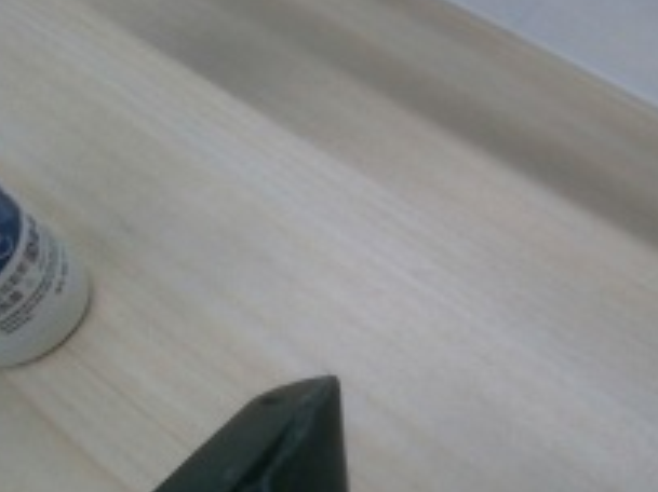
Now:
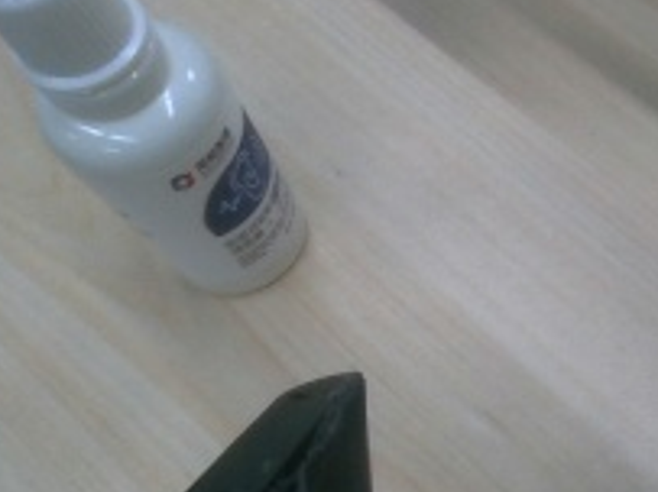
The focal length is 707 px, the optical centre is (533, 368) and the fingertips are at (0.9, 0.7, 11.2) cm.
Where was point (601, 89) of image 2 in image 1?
[399, 118]
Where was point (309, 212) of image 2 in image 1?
[94, 272]
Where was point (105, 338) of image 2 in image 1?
out of view
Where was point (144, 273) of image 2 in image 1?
out of view
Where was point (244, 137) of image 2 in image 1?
out of view
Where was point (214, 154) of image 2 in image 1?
out of view
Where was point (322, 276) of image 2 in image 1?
[109, 336]
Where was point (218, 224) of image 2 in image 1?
out of view
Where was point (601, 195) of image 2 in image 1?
[403, 222]
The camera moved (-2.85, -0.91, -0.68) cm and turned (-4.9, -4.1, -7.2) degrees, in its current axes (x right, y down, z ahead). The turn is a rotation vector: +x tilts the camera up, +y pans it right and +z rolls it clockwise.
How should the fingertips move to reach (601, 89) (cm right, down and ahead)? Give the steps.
Match in image 1: (399, 118)
Lens distortion: small
With the camera's turn undone = (399, 118) rotated by (4.9, 4.1, 7.2) degrees = (484, 38)
Parallax in x = 484 − 601 = -117 px
Pixels from centre = 484 − 533 = -49 px
Depth = (focal length × move right − pixels from centre × move ahead) / parallax = (707 × (-2.85) − (-49) × (-0.68)) / (-117) = (-2014.95 − 33.32) / (-117) = -2048.27 / (-117) = 17.5 cm
Right of the camera = (x − centre x) × depth / focal length = (601 − 533) × 17.5 / 707 = 1.7 cm
Down from the camera = (y − centre y) × depth / focal length = (89 − 368) × 17.5 / 707 = -6.9 cm
Offset = (right, down, depth) − fingertips = (1.7, -6.9, 17.5) − (0.9, 0.7, 11.2) = (0.8, -7.6, 6.3) cm
Between the fingers? no
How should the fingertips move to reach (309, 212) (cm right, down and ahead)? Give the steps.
Match in image 1: (94, 272)
Lens distortion: small
With the camera's turn undone = (94, 272) rotated by (4.9, 4.1, 7.2) degrees = (173, 164)
Parallax in x = 173 − 309 = -136 px
Pixels from centre = 173 − 533 = -360 px
Depth = (focal length × move right − pixels from centre × move ahead) / parallax = (707 × (-2.85) − (-360) × (-0.68)) / (-136) = (-2014.95 − 244.8) / (-136) = -2259.75 / (-136) = 16.6 cm
Right of the camera = (x − centre x) × depth / focal length = (309 − 533) × 16.6 / 707 = -5.3 cm
Down from the camera = (y − centre y) × depth / focal length = (212 − 368) × 16.6 / 707 = -3.7 cm
Offset = (right, down, depth) − fingertips = (-5.3, -3.7, 16.6) − (0.9, 0.7, 11.2) = (-6.2, -4.4, 5.4) cm
Between the fingers? no
